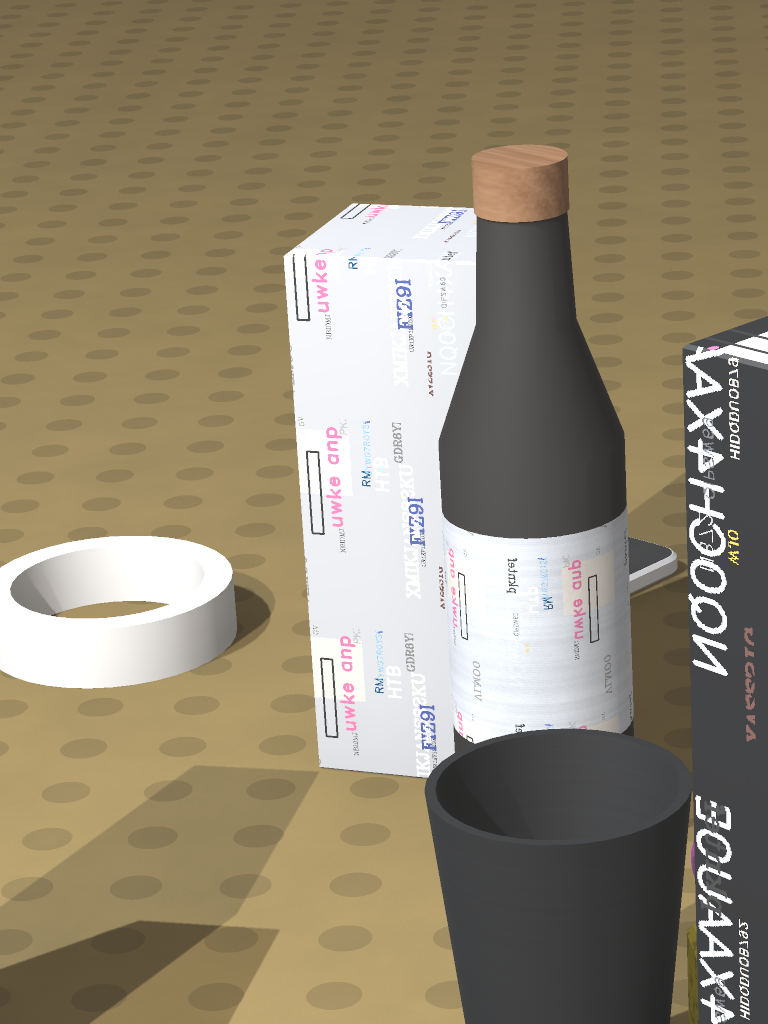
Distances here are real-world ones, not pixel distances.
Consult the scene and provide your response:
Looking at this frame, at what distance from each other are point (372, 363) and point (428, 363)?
0.020m

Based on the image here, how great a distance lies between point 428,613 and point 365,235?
131 millimetres

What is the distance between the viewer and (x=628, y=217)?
1.763 metres

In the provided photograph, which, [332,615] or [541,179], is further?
[332,615]

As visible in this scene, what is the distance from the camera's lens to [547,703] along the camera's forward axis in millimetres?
1001

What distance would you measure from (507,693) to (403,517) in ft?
0.274

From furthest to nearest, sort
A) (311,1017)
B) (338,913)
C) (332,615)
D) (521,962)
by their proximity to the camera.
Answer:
(332,615) → (338,913) → (311,1017) → (521,962)

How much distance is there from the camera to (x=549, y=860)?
0.812 metres

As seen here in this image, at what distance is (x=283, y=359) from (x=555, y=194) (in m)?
0.598

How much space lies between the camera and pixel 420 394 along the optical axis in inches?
40.79

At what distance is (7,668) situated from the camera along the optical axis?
119.6 cm

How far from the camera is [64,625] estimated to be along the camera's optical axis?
1176 millimetres

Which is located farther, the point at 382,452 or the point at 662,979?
the point at 382,452

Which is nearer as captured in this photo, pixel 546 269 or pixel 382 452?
pixel 546 269

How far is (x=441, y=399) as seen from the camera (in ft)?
3.393

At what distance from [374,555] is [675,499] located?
0.300 meters

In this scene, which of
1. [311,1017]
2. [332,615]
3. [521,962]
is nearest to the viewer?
[521,962]

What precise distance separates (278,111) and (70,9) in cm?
42.4

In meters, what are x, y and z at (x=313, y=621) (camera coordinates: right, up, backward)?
(-0.024, -0.038, -1.081)

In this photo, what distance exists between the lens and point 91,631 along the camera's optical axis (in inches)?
46.11

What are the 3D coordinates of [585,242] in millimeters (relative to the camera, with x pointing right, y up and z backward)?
(111, 149, -1719)

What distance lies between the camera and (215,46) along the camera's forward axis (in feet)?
7.423

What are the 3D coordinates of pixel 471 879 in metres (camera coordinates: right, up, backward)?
(0.023, -0.098, -0.826)
